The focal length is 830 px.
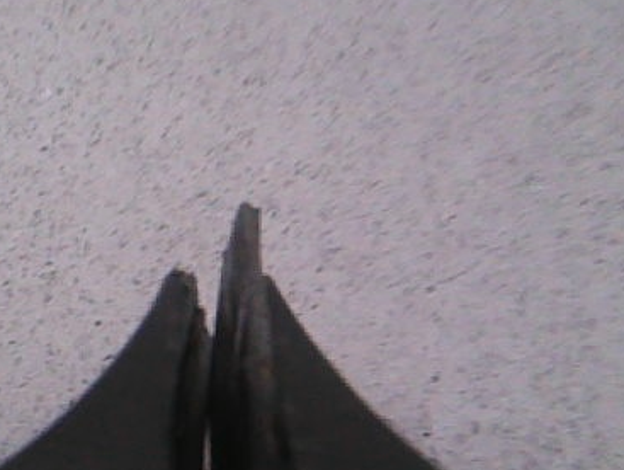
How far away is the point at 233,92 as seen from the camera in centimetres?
35.0

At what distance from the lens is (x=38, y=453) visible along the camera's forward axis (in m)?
0.07

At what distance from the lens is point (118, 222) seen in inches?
12.43

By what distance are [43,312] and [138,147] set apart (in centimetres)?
7.7

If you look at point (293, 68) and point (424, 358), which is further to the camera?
point (293, 68)

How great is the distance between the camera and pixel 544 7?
39.0 cm

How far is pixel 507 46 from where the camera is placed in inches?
14.81

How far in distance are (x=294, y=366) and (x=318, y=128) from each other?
0.26 m

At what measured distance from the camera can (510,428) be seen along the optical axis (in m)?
0.29

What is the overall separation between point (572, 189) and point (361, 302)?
0.10 meters

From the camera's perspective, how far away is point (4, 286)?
0.30 metres

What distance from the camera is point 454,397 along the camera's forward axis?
297 mm

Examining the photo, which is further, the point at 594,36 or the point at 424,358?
the point at 594,36

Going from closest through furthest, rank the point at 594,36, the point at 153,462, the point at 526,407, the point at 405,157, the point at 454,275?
the point at 153,462
the point at 526,407
the point at 454,275
the point at 405,157
the point at 594,36

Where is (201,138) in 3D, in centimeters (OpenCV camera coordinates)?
(-4.5, -3.9, 33.8)

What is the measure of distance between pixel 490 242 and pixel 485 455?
0.08 meters

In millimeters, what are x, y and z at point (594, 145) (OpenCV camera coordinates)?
(115, -37, 354)

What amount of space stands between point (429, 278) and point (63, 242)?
137 millimetres

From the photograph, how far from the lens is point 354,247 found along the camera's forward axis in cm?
32.1

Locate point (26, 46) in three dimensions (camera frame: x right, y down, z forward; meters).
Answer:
(-0.125, -0.082, 0.352)

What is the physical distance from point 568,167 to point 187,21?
0.17 m

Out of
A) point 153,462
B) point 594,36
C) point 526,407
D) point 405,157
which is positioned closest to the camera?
point 153,462

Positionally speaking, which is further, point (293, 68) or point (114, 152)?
point (293, 68)
